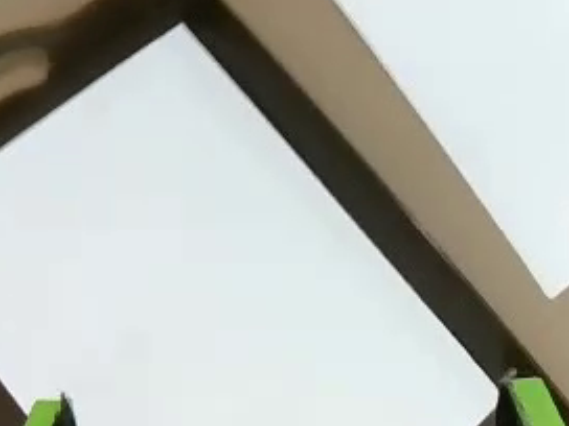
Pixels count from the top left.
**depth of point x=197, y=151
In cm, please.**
43.7 cm

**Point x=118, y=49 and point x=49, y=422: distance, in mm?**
350 mm

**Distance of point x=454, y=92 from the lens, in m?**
0.477 m

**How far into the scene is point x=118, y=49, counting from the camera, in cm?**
44.4 cm

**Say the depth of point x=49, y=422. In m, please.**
0.128 m

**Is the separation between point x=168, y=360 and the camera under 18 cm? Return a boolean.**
false

